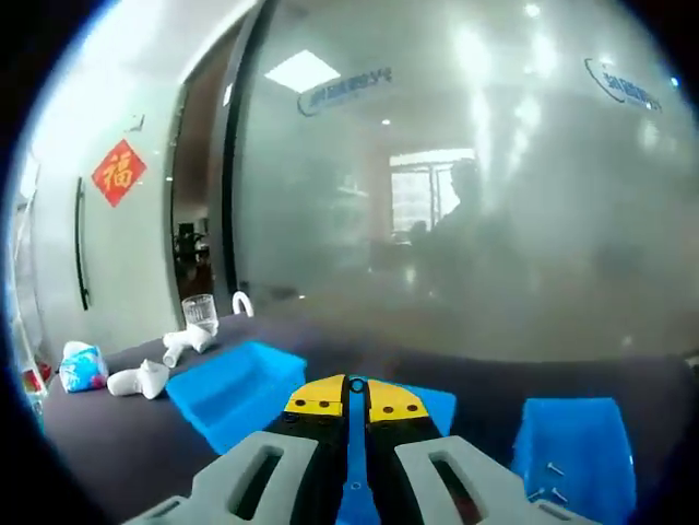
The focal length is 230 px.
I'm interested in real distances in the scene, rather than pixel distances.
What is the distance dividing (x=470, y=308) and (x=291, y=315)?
0.418m

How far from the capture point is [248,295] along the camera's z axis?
0.643m

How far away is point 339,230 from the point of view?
44.3cm

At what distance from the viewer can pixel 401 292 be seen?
1.328 ft

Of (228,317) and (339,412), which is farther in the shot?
(228,317)

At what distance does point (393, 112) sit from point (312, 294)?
0.412 meters

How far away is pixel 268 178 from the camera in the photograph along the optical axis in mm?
519

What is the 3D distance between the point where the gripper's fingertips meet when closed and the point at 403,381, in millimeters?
207

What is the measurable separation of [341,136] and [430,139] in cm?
17.8

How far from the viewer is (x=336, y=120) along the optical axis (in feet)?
1.302

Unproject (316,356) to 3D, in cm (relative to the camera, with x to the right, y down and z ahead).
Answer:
(-8.0, 14.9, 37.7)

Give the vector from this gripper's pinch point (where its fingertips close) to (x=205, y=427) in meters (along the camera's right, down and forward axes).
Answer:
(-0.155, 0.089, 0.012)

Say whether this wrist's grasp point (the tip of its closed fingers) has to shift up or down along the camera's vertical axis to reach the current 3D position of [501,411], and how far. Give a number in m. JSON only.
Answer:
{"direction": "down", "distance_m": 0.116}

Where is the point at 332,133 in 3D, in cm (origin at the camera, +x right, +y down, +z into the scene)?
(-6.0, -27.4, 40.7)

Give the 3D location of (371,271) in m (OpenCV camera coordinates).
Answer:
(0.017, 0.003, 0.425)

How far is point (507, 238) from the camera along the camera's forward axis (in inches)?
11.80

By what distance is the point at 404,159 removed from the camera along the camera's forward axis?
1.157ft

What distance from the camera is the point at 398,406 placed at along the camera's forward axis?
0.076m

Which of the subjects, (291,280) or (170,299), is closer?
(291,280)

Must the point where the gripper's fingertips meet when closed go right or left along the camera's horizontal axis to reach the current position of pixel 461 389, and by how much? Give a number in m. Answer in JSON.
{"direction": "right", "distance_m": 0.123}

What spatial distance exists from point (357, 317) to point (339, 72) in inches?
21.16

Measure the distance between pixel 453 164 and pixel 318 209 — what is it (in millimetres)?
276

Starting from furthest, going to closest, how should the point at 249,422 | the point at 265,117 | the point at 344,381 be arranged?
1. the point at 265,117
2. the point at 249,422
3. the point at 344,381

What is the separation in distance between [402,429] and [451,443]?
0.018 metres

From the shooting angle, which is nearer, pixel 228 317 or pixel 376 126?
pixel 376 126

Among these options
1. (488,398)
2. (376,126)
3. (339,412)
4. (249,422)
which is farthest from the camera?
(376,126)

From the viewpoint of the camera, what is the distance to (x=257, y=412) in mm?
189
